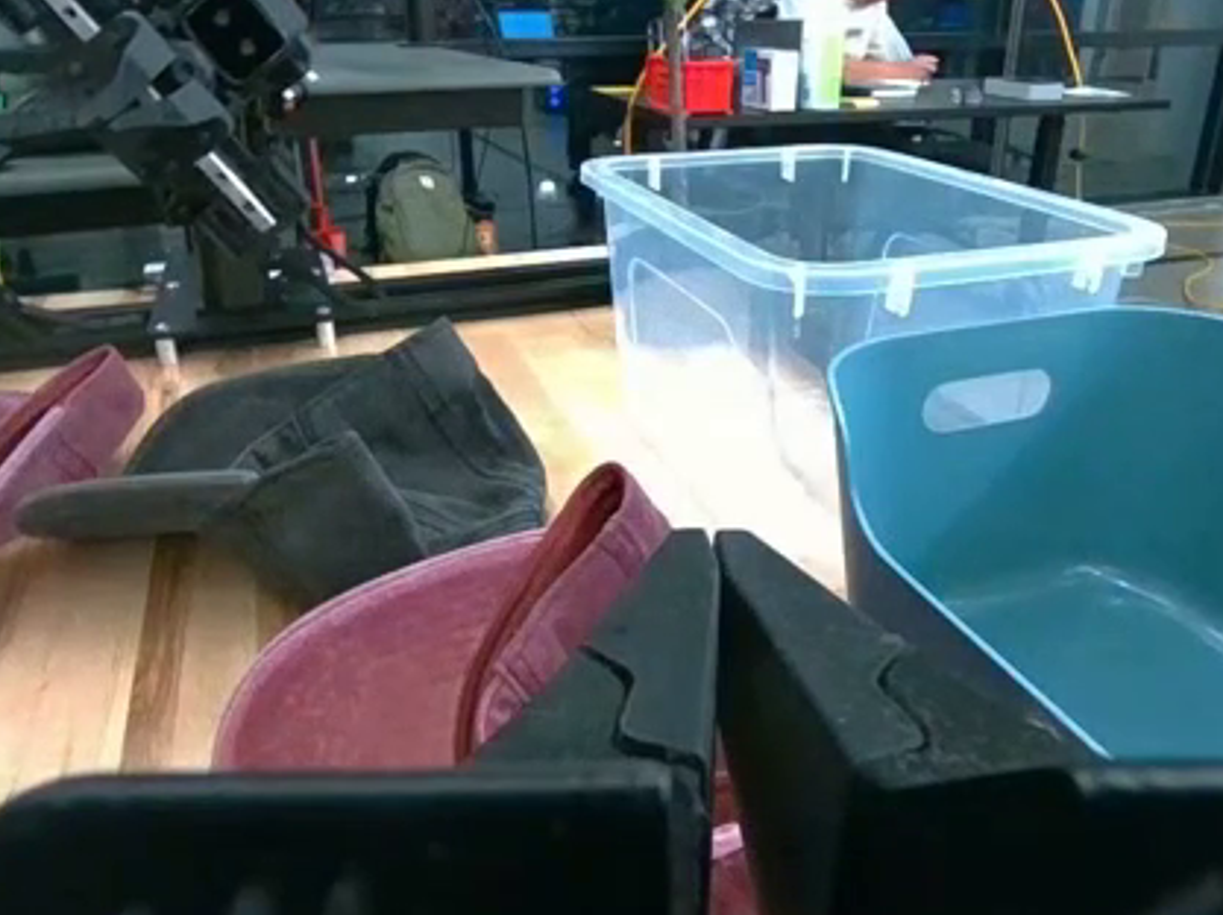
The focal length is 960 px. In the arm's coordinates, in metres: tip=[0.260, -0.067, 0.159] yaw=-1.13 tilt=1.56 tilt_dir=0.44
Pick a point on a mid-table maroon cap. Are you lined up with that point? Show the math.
Mid-table maroon cap: pixel (412, 667)
Where the gripper would land if lowered vertically: below the picture
Error right in the picture ≈ -0.088 m
Error up in the picture ≈ 0.171 m
Picture right, in the arm's axes = (cos(yaw), sin(yaw)) = (cos(-1.13), sin(-1.13)) = (0.427, -0.904)
Picture up, in the arm's axes = (-sin(yaw), cos(yaw)) = (0.904, 0.427)
Move = error right × picture right + error up × picture up = -0.088 × (0.427, -0.904) + 0.171 × (0.904, 0.427) = (0.117, 0.153) m
Target = tip + move = (0.260, -0.067) + (0.117, 0.153) = (0.377, 0.086) m
Length of the move = √(0.117² + 0.153²) = 0.193 m
Lined up (within 0.02 m)? 0.193 ≥ 0.02, so no
